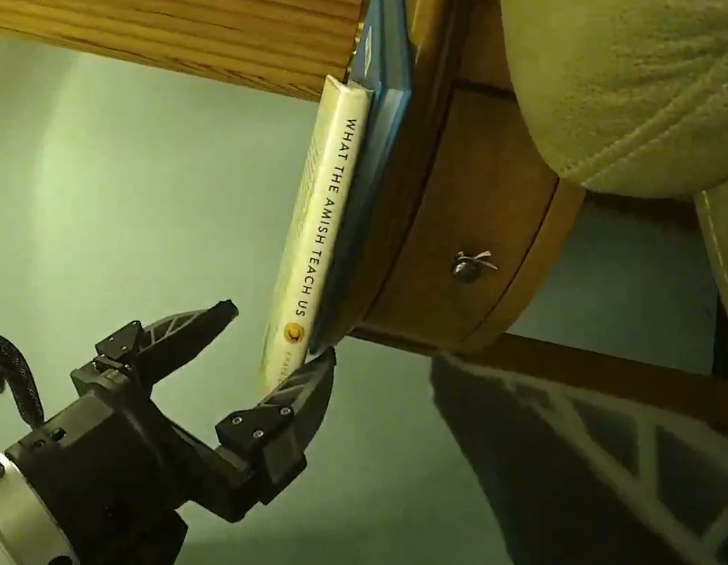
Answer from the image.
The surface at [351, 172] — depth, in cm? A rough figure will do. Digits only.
34
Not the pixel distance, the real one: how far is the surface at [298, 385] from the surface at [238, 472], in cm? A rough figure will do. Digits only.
6
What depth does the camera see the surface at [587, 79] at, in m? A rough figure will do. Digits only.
0.18
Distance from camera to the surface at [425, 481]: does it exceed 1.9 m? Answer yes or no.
No
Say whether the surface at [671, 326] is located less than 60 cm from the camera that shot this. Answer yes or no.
No
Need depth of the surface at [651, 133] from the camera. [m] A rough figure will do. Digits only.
0.18
